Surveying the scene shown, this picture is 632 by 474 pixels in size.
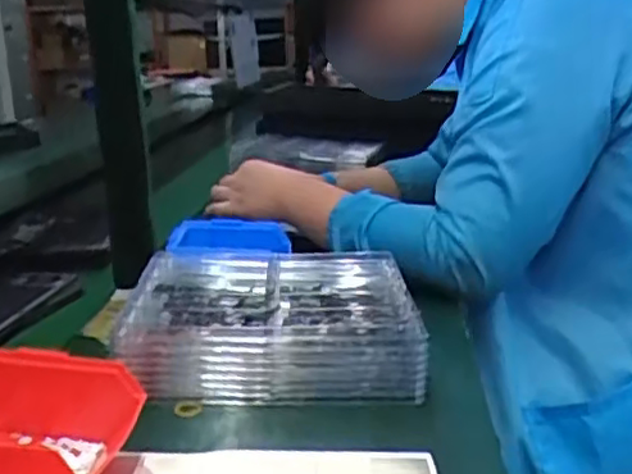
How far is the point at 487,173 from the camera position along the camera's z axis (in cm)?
91.1

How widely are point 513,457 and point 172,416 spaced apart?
1.656 ft

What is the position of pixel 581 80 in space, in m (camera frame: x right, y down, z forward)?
(0.325, -0.193, 0.945)

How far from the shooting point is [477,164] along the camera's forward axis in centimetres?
91.5

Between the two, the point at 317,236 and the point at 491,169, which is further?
the point at 317,236

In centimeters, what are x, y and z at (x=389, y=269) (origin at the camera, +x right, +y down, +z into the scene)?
(7.9, 3.5, 82.8)

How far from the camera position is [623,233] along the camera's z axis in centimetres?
95.7

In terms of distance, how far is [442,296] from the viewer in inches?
36.57

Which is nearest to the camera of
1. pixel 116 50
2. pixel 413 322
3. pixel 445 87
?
pixel 413 322

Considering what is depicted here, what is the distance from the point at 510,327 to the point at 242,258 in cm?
35.9

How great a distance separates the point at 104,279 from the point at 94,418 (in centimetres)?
35.0

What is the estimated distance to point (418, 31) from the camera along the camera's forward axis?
1359mm

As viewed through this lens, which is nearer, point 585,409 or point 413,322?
point 413,322

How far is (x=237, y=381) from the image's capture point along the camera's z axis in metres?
0.630

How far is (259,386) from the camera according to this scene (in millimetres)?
633

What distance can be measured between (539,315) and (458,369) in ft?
0.461

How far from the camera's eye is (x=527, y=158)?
3.069 ft

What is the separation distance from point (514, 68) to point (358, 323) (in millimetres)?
459

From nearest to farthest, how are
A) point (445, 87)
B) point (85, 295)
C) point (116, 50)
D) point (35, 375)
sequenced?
point (35, 375) < point (116, 50) < point (85, 295) < point (445, 87)

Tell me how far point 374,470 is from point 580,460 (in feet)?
1.733

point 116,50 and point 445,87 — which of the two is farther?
point 445,87

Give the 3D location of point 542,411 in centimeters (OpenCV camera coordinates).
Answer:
(27.7, 21.4, 93.8)

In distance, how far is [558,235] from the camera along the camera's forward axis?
959 millimetres
